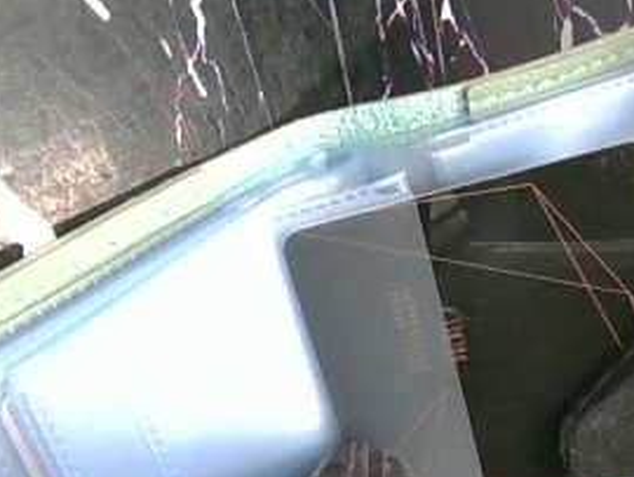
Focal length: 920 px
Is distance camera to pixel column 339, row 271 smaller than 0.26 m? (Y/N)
Y

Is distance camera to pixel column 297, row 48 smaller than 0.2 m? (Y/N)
Y

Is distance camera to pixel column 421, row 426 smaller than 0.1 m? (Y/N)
N

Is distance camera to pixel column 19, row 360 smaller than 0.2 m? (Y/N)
Y

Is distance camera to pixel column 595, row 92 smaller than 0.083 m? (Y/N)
N

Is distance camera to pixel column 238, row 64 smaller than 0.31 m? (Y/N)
Y

